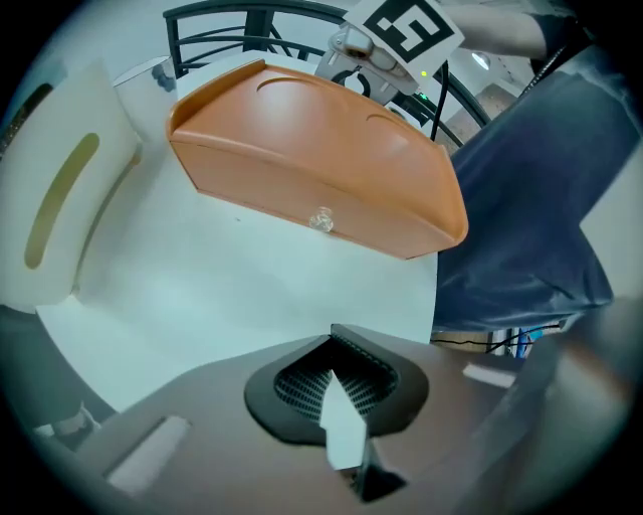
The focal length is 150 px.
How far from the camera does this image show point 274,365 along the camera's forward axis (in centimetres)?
6.1

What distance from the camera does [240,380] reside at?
0.05 m

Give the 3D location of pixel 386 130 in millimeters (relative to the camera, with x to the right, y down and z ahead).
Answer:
(61, -121, 114)

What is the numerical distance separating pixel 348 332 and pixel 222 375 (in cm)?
7.5

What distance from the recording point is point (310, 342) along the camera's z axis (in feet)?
0.30

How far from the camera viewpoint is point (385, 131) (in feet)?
0.37

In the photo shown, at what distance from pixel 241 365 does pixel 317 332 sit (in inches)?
3.38

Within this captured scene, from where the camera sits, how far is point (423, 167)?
11.9cm

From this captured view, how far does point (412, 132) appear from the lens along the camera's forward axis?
5.09 inches

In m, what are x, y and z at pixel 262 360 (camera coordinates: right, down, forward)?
(-0.030, 0.052, 0.064)

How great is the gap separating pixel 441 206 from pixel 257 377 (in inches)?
7.00

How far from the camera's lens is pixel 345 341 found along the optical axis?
87 mm

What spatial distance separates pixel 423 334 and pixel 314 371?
0.541 feet

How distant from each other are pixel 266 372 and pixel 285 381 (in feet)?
0.04

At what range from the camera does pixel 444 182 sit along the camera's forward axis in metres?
0.13

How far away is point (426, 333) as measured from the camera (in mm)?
169

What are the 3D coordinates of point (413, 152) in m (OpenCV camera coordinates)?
(0.090, -0.104, 0.119)
